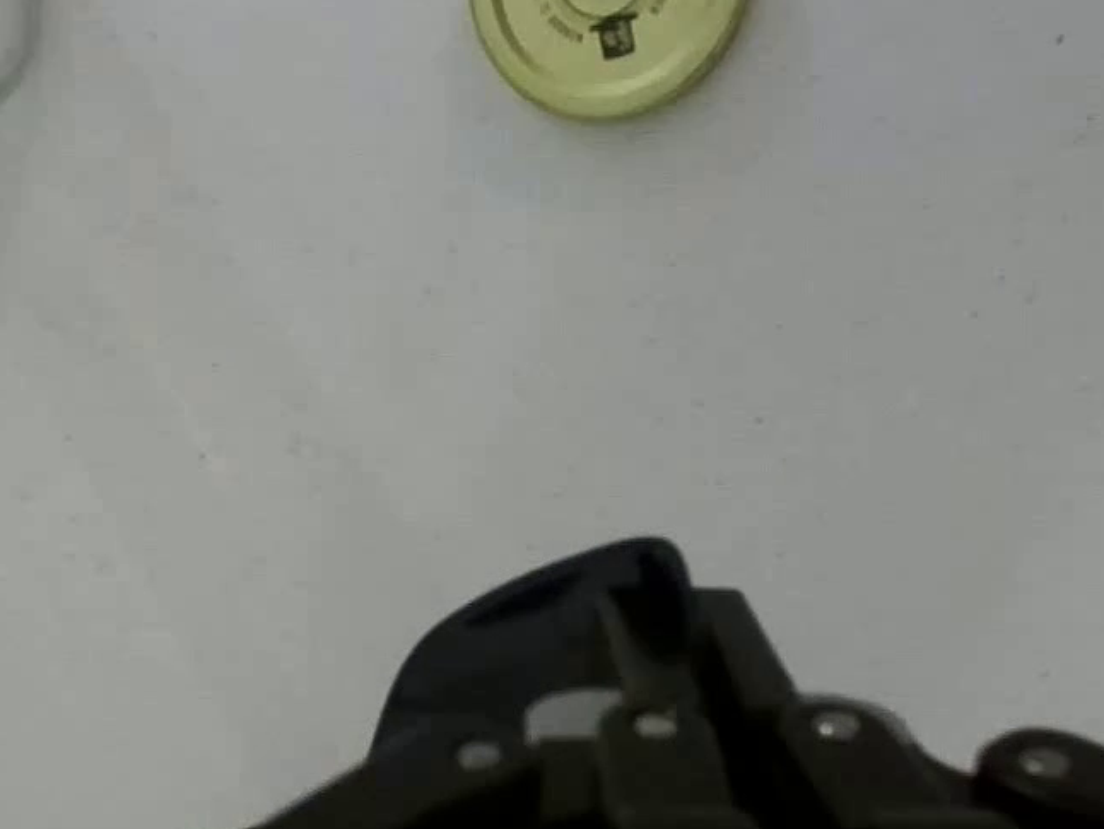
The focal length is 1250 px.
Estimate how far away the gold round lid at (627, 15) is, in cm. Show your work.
Real size ≈ 6.5 cm
Edges: (472, 15), (739, 15)
Size in pixels = 739 − 472 = 267 px
Depth = focal length × real size ÷ size in pixels = 1250 × 6.5 ÷ 267 = 30.4 cm
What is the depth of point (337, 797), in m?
0.113
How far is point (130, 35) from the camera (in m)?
0.351
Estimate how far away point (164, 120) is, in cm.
35.5
